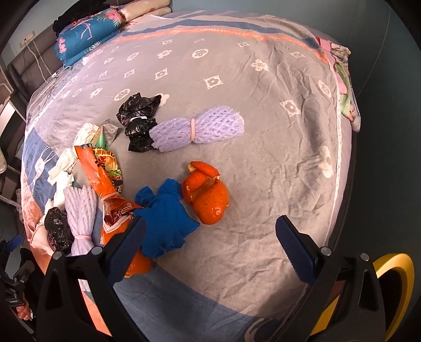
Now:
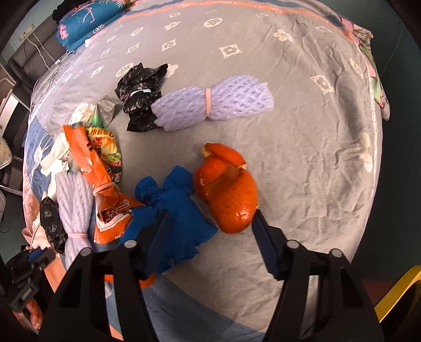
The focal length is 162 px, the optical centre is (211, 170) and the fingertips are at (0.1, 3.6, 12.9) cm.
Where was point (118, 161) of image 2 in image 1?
[119, 176]
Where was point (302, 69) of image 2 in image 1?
[273, 96]
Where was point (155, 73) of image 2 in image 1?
[150, 102]
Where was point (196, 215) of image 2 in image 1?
[183, 214]
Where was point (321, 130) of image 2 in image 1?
[285, 147]
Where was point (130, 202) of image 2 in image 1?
[132, 205]
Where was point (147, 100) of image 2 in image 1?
[145, 126]
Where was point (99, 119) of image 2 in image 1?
[103, 140]
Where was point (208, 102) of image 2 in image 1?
[192, 130]
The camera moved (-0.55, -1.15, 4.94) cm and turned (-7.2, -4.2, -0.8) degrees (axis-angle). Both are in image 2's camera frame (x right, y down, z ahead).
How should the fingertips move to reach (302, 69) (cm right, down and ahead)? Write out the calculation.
Same point in image 1: (273, 96)
Lens distortion: too large to triangulate
Estimated depth: about 18.3 cm
Right of the camera: about 13.8 cm
Down from the camera: about -15.5 cm
Offset = (right, down, depth) - fingertips = (13.8, -15.5, 18.3) - (0.1, 3.6, 12.9) = (13.7, -19.1, 5.4) cm
Is that point where the fingertips would close? no
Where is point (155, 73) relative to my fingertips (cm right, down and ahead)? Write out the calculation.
Same point in image 1: (150, 102)
Lens distortion: too large to triangulate
Estimated depth: about 18.7 cm
Right of the camera: about -8.0 cm
Down from the camera: about -13.7 cm
Offset = (right, down, depth) - fingertips = (-8.0, -13.7, 18.7) - (0.1, 3.6, 12.9) = (-8.1, -17.3, 5.8) cm
Is that point where the fingertips would close? no
